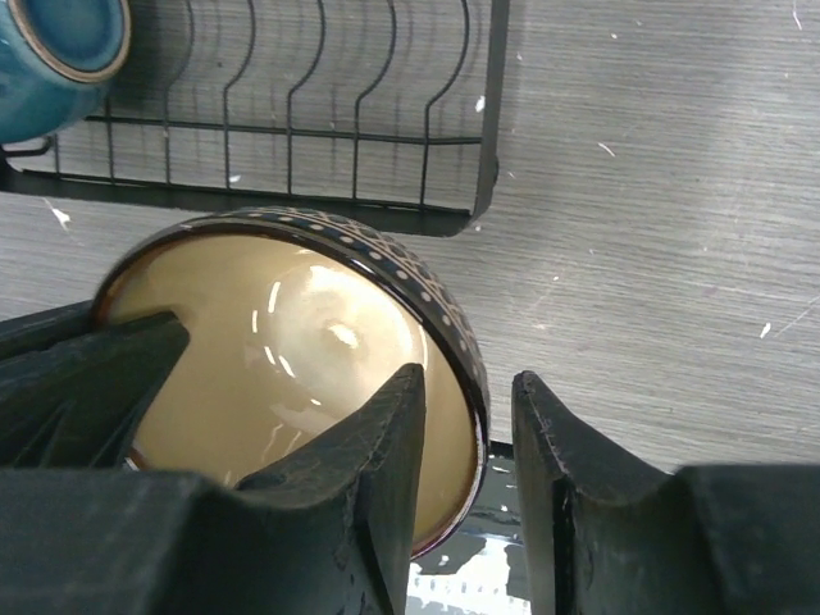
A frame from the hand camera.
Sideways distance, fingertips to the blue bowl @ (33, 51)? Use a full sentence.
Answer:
In the left-right direction, the blue bowl is displaced from the claw by 170mm to the left.
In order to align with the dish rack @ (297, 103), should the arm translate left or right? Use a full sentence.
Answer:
The dish rack lies to the gripper's left.
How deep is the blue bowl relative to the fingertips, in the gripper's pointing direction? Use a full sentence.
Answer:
Ignoring sideways offset, the blue bowl is ahead of the fingertips along the approach axis by 135mm.
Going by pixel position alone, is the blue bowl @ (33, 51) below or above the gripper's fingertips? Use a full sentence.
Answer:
The blue bowl @ (33, 51) appears above the gripper's fingertips in the 2D image.
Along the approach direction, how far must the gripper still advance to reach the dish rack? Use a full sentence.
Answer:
The approach depth from the fingertips to the dish rack is about 184mm.
